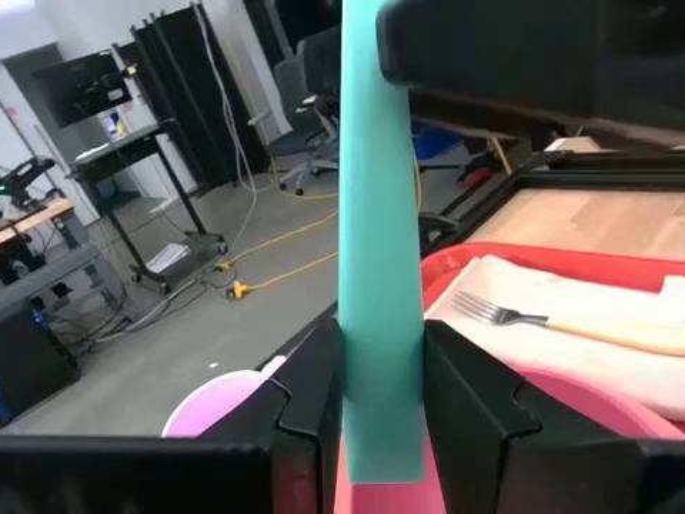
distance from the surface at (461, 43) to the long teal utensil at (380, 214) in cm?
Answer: 3.6 cm
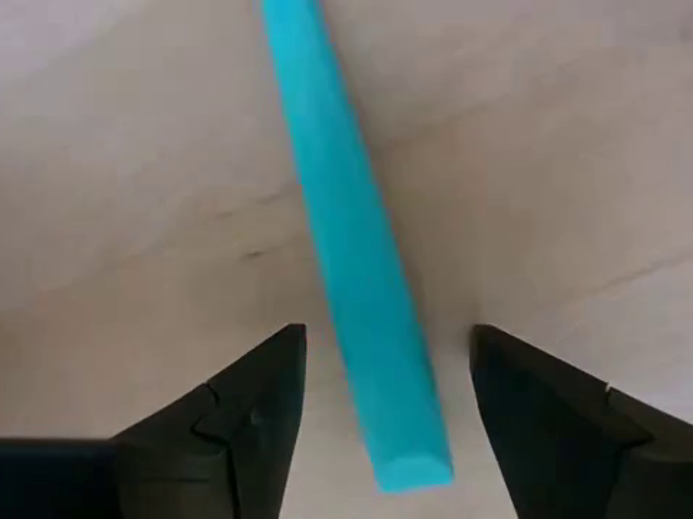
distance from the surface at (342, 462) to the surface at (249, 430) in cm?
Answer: 6.8 cm
